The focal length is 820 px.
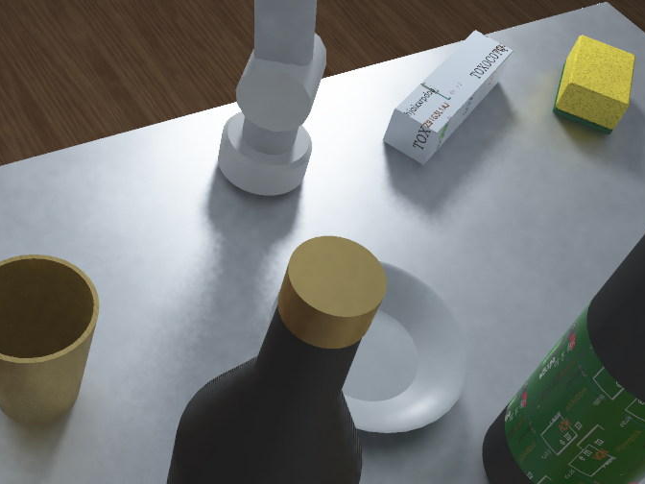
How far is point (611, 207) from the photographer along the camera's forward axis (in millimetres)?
761

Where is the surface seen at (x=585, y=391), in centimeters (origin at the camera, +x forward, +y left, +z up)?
(45.3, -14.2, -8.1)

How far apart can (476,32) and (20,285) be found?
53.1cm

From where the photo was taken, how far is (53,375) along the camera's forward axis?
0.453 m

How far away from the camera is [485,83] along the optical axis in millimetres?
780

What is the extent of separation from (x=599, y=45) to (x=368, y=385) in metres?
0.485

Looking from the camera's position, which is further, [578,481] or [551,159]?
[551,159]

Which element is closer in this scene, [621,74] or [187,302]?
[187,302]

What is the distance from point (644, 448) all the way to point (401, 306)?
0.213m

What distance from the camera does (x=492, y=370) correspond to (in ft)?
2.012

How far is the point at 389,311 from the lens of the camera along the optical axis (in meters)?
0.620

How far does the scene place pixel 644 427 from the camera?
0.439m

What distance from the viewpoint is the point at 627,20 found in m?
0.984

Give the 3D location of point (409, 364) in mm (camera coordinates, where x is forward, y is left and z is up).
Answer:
(595, -62, -88)

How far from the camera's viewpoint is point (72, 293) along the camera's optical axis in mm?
488

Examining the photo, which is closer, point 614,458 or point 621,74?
point 614,458

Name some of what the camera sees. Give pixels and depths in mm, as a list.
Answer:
- box [446,97]: 747 mm
- cup [32,326]: 513 mm
- sponge [595,84]: 812 mm

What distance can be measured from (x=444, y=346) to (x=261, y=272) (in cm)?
14.6
